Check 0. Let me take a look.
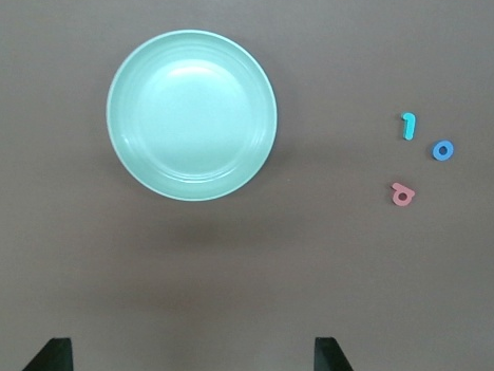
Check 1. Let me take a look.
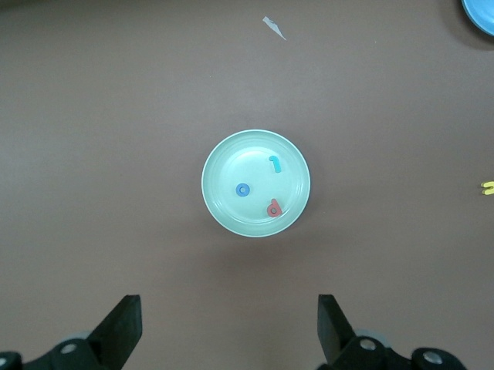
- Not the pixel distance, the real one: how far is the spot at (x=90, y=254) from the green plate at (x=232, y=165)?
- Best guess: 34.0 cm.
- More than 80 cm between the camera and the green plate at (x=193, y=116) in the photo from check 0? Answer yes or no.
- no
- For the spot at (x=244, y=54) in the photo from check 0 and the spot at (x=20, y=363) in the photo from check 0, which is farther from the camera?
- The more distant is the spot at (x=20, y=363) in the photo from check 0.
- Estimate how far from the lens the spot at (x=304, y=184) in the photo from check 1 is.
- I'd estimate 54.5 cm.
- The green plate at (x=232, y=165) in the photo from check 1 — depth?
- 56.2 cm, roughly.
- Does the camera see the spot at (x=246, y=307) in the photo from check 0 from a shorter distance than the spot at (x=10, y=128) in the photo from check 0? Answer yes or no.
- no
